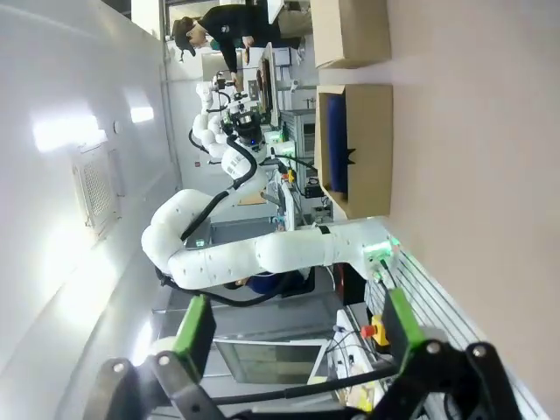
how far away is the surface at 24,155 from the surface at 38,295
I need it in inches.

36.7 in

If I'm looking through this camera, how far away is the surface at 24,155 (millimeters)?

1571 mm

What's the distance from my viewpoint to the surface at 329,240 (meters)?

0.855 m

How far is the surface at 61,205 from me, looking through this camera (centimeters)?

200.2 cm

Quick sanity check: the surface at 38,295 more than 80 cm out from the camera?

yes

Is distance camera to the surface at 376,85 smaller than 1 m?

yes

